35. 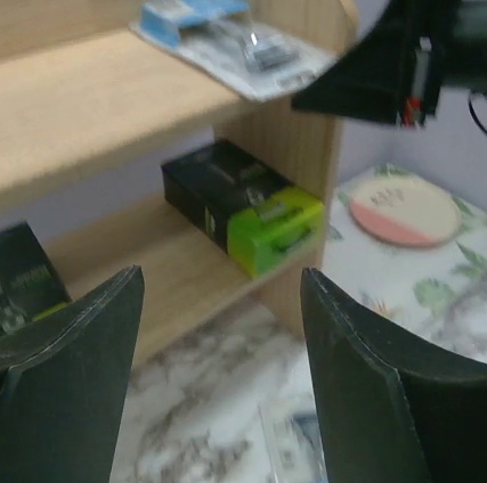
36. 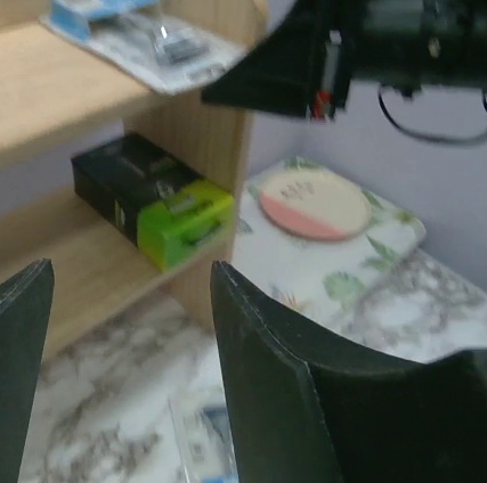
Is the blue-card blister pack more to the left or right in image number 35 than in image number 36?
Right.

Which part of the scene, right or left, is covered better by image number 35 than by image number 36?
Left.

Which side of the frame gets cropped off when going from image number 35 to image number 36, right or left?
Left.

